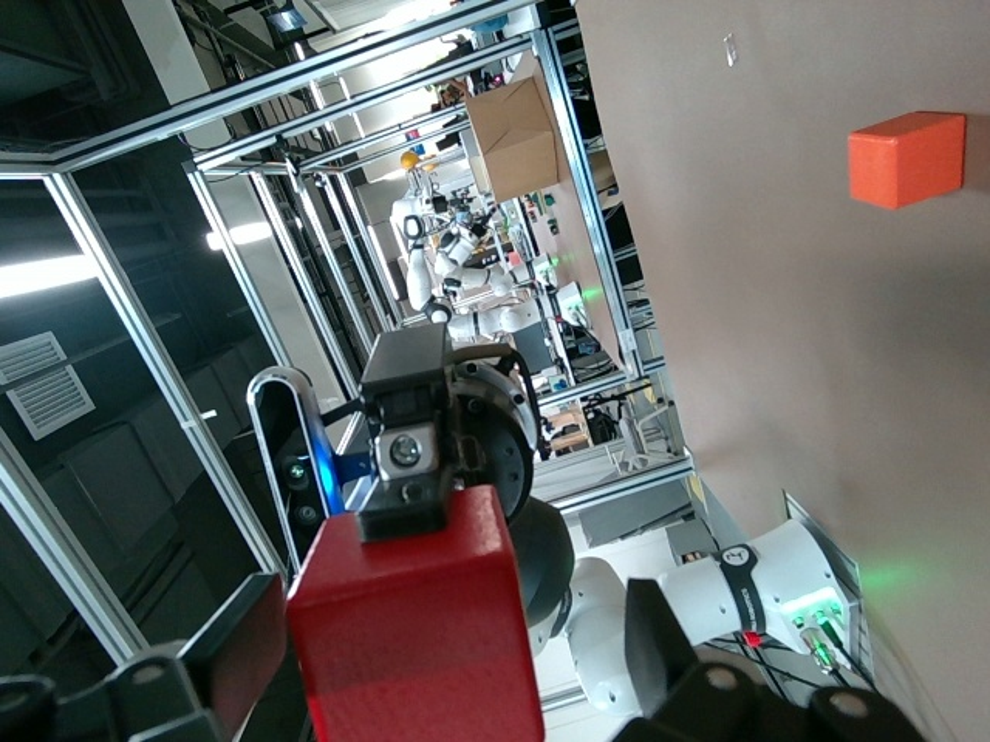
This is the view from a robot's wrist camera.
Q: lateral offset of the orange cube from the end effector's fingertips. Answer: 283 millimetres to the right
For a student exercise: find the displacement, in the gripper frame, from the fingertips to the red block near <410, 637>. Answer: 10 millimetres to the left / 1 millimetre down / 22 millimetres back
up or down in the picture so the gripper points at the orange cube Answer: up
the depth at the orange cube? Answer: roughly 393 millimetres
